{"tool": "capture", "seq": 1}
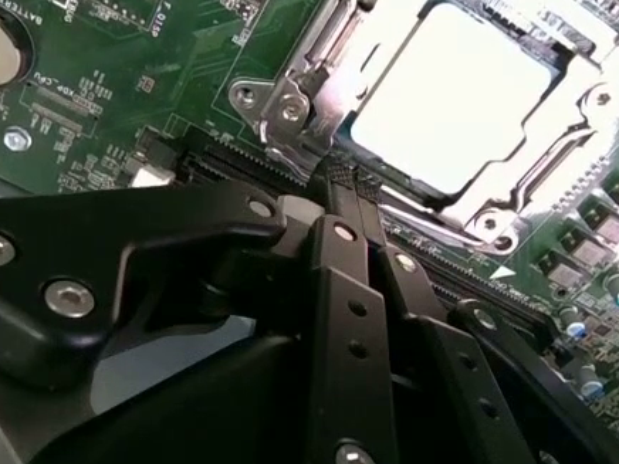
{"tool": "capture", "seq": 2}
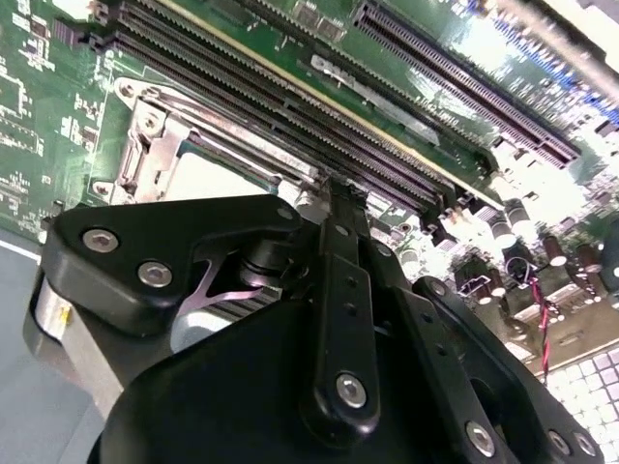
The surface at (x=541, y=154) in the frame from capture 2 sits 131 millimeters from the camera.
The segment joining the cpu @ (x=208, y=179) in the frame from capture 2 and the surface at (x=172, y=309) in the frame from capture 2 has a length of 94 millimeters.
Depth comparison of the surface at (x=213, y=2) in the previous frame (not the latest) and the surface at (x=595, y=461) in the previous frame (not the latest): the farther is the surface at (x=213, y=2) in the previous frame (not the latest).
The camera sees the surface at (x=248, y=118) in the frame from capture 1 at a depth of 159 millimeters.
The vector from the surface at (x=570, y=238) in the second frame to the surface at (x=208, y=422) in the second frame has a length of 169 millimeters.
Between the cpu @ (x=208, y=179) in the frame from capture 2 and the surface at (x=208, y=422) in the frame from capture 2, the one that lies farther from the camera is the cpu @ (x=208, y=179) in the frame from capture 2.
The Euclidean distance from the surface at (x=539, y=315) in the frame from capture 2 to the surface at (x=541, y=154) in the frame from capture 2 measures 85 millimeters.
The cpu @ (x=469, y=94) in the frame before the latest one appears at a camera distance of 149 millimeters.
